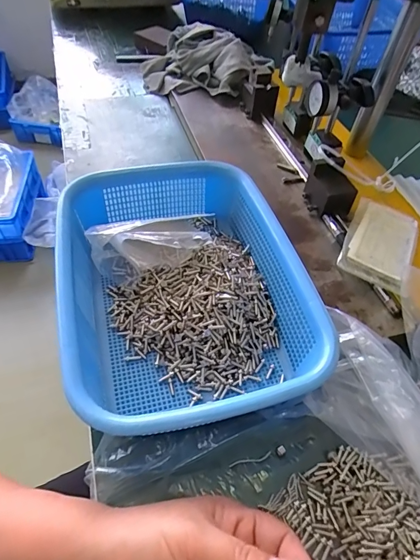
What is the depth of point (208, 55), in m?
0.653
